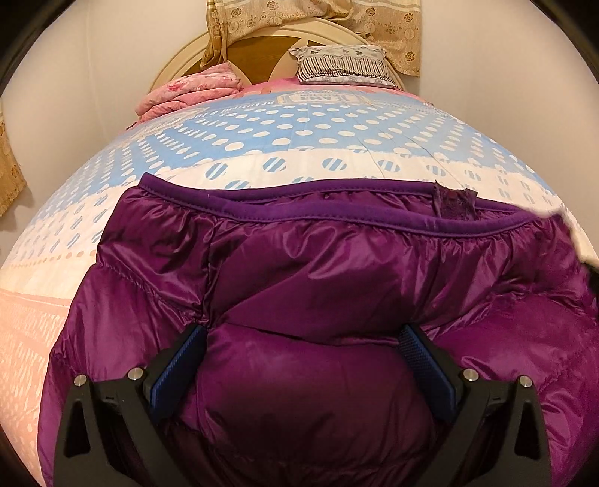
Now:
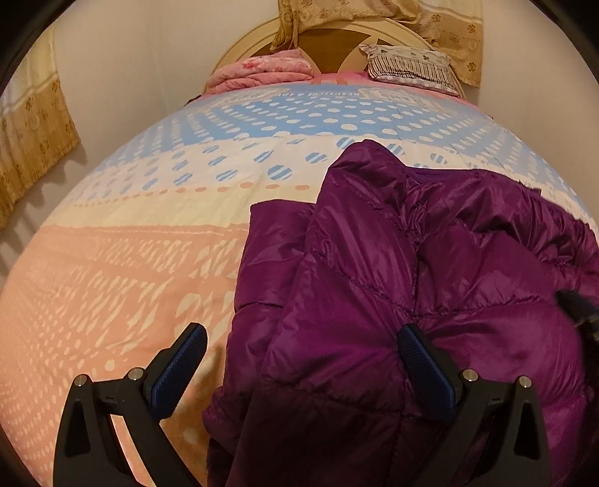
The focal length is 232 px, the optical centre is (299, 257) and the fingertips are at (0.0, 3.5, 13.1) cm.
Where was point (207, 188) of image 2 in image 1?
[84, 253]
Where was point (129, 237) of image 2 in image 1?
[35, 308]
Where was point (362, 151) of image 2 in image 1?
[120, 213]
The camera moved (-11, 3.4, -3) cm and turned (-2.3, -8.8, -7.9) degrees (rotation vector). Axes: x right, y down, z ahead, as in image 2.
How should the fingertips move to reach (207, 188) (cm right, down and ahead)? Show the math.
Same point in image 1: (84, 253)
Lens distortion: too large to triangulate
Depth ≈ 24.1 cm
Right of the camera ≈ -10.6 cm
Down from the camera ≈ -7.8 cm
From the fingertips = (right, down, depth) - fingertips = (-10.6, -7.8, 24.1) - (0.0, 3.5, 13.1) = (-10.6, -11.3, 11.0) cm
Between the fingers? no
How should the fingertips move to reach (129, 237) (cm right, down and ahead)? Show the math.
Same point in image 1: (35, 308)
Lens distortion: too large to triangulate
Depth ≈ 20.0 cm
Right of the camera ≈ -18.4 cm
Down from the camera ≈ -2.1 cm
From the fingertips = (right, down, depth) - fingertips = (-18.4, -2.1, 20.0) - (0.0, 3.5, 13.1) = (-18.4, -5.6, 6.9) cm
Between the fingers? no
